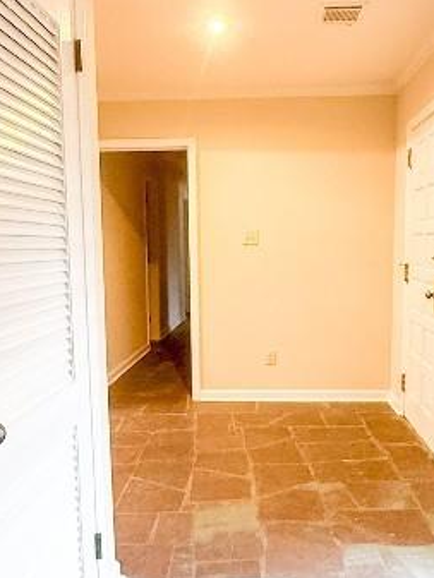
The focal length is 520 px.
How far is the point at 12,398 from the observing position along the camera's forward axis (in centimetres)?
123

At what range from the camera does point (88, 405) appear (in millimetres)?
1726

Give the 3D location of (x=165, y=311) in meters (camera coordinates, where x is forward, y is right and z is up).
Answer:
(7.13, -0.67, -0.32)

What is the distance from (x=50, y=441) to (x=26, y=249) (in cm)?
52

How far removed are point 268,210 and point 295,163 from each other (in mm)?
405

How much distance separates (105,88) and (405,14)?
2135mm

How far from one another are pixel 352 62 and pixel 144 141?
63.6 inches

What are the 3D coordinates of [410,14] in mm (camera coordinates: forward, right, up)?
(2760, 1021, 1426)

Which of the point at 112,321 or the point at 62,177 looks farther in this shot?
the point at 112,321

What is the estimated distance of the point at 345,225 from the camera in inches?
159

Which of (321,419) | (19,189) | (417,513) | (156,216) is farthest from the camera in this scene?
(156,216)

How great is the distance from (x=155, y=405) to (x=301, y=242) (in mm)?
1727

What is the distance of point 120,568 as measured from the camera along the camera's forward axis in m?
2.04

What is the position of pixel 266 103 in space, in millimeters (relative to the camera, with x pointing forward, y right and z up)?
(4026, 390, 1391)

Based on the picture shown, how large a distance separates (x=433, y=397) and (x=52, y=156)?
8.46ft

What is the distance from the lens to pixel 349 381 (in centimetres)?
412

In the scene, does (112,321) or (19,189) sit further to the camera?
(112,321)

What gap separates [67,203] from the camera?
156cm

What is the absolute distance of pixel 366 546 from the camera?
7.04ft

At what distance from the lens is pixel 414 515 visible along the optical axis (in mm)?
2375

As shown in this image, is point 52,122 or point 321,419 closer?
point 52,122

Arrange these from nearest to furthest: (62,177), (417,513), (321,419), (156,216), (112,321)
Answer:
(62,177), (417,513), (321,419), (112,321), (156,216)

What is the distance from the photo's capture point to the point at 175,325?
7.92 metres
